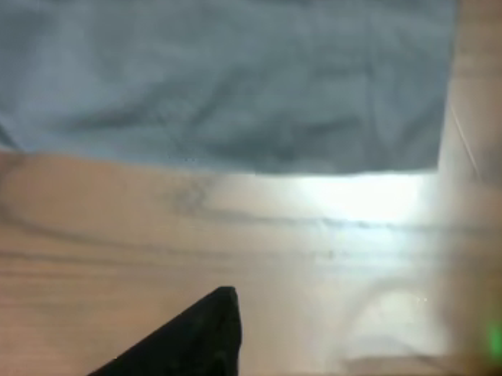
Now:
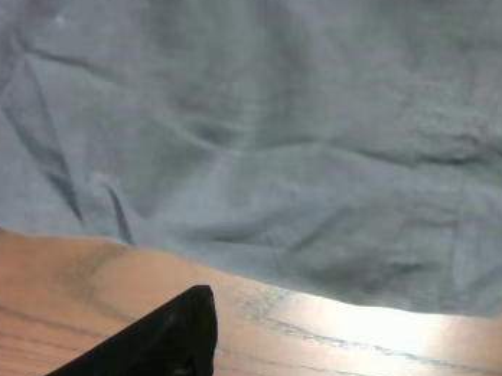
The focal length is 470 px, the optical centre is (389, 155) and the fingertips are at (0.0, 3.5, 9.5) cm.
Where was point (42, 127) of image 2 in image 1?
out of view
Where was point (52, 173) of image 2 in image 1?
out of view
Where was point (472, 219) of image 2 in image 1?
[386, 59]
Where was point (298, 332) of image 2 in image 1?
[240, 218]
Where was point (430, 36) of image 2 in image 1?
out of view
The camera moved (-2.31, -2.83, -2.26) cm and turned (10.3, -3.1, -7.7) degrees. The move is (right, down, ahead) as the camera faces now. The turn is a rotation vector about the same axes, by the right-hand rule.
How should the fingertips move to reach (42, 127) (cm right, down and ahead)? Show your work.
Same point in image 1: out of view, so can't triangulate
Depth ~ 20.7 cm
Right of the camera ~ -15.5 cm
Down from the camera ~ -1.2 cm
From the fingertips = (right, down, depth) - fingertips = (-15.5, -1.2, 20.7) - (0.0, 3.5, 9.5) = (-15.5, -4.7, 11.2) cm
Between the fingers? no
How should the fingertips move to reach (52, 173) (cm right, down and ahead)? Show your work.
Same point in image 1: out of view, so can't triangulate
Depth ~ 21.6 cm
Right of the camera ~ -15.7 cm
Down from the camera ~ 0.9 cm
From the fingertips = (right, down, depth) - fingertips = (-15.7, 0.9, 21.6) - (0.0, 3.5, 9.5) = (-15.7, -2.6, 12.1) cm
Between the fingers? no
